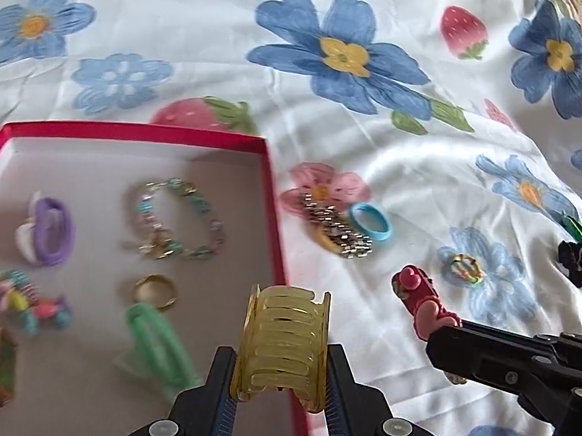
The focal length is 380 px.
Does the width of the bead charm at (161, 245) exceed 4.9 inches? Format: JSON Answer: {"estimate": false}
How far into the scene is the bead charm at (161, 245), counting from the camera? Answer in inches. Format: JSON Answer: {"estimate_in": 8.9}
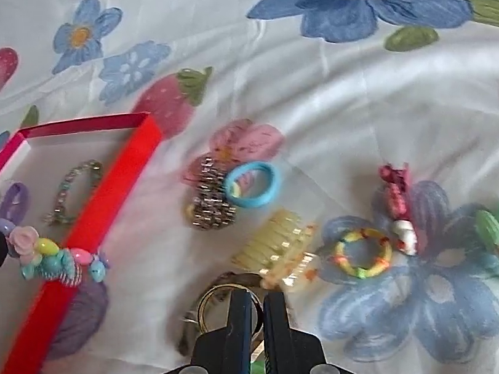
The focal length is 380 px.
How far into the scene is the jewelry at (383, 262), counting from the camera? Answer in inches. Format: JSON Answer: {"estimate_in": 7.1}
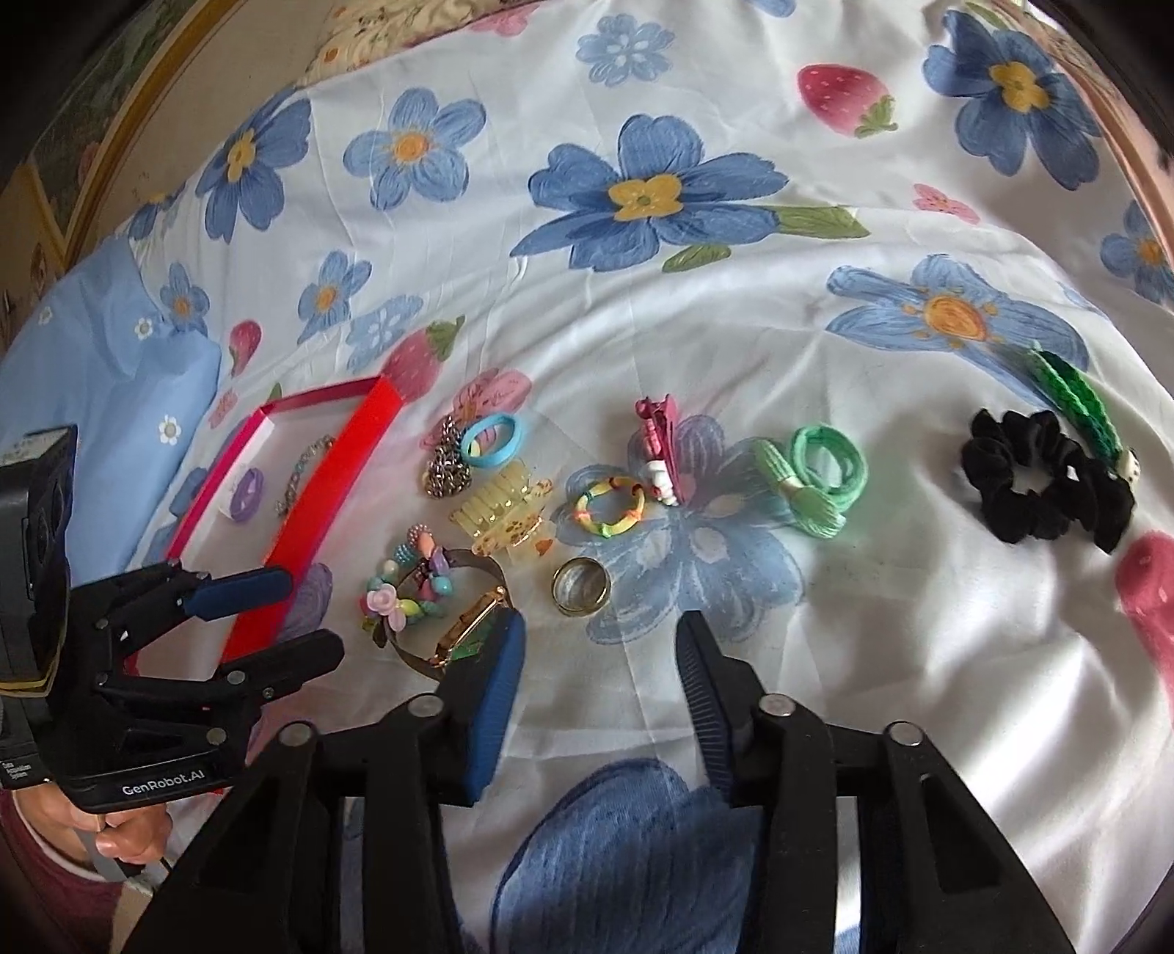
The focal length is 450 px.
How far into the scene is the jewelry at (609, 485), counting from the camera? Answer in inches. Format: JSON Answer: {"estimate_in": 7.7}
